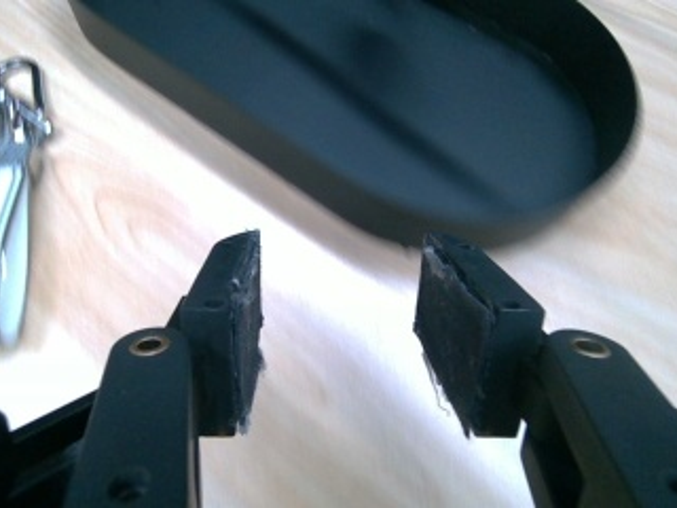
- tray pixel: (364, 104)
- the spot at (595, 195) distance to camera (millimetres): 213
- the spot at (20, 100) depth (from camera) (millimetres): 191
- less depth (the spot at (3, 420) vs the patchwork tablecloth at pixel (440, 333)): No patchwork tablecloth in this image.
